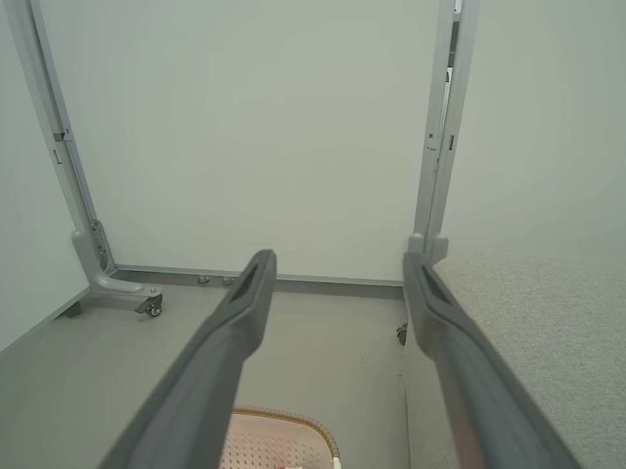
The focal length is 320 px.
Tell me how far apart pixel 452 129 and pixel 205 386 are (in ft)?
2.75

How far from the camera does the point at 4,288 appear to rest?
718 millimetres

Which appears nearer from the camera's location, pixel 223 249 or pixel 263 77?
pixel 263 77

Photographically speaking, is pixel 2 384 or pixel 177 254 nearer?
pixel 2 384

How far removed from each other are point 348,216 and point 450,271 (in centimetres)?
41.6

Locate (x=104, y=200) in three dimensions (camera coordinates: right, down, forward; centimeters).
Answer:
(-63.8, -10.2, 99.0)

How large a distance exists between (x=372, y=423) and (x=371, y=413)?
0.02 m

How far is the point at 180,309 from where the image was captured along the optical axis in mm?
993

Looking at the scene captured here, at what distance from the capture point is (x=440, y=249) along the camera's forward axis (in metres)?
0.88

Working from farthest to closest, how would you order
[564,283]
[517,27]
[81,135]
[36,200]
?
[81,135], [36,200], [517,27], [564,283]

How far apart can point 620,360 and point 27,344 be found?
1243mm

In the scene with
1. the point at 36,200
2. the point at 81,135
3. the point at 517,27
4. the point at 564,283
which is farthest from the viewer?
the point at 81,135

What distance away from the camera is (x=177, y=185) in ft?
3.07

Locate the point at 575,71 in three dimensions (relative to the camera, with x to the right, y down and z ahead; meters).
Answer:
(0.589, -0.366, 0.668)

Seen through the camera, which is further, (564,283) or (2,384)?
(2,384)

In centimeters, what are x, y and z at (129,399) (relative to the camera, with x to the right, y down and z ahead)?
(-40.3, 36.4, 70.7)

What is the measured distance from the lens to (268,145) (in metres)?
0.85

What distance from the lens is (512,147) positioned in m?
0.75

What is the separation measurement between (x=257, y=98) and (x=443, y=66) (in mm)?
450

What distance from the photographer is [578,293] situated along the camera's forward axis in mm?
398

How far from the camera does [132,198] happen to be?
97.2 centimetres

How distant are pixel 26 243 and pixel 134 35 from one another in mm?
566

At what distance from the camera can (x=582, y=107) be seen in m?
0.69
